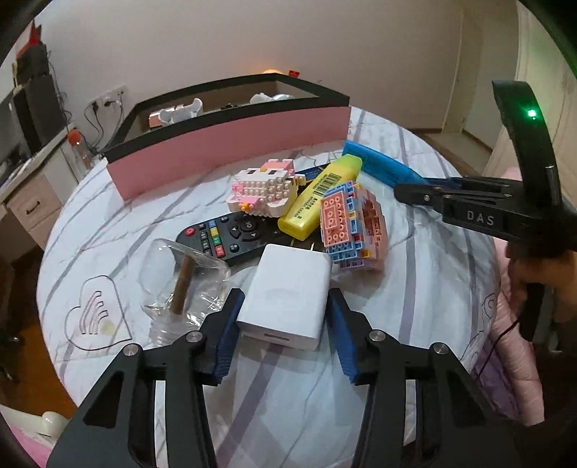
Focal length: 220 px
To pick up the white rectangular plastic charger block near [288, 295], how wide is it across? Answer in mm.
37 millimeters
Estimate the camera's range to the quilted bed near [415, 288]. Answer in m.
0.122 meters
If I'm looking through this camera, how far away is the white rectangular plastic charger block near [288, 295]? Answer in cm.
10.2 centimeters
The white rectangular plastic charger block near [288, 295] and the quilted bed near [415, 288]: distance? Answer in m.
0.085 meters
